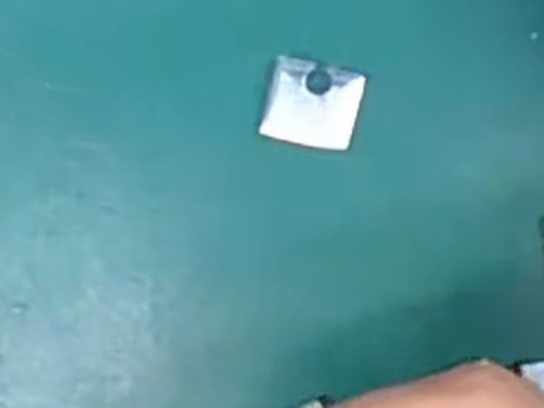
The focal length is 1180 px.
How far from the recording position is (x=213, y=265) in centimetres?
26.4

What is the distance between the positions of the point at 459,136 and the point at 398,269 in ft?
0.107

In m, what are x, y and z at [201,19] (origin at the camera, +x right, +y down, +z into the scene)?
(-0.015, -0.041, 0.263)

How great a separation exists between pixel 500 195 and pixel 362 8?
5.2cm

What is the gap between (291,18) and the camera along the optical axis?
0.263 m

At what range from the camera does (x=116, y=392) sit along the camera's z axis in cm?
26.3

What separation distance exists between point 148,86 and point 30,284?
51 millimetres

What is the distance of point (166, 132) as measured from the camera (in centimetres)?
26.5

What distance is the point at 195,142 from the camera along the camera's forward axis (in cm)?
26.5

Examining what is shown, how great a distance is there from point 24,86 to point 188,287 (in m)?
0.057

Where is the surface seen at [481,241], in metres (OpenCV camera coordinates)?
(0.047, 0.008, 0.261)

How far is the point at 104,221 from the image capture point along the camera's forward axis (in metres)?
0.265

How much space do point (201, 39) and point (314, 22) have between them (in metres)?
0.025

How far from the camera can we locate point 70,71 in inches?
10.41

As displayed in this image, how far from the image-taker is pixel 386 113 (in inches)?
10.36

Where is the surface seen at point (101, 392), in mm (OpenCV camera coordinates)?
(-38, 42, 264)

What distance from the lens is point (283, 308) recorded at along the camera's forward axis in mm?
262
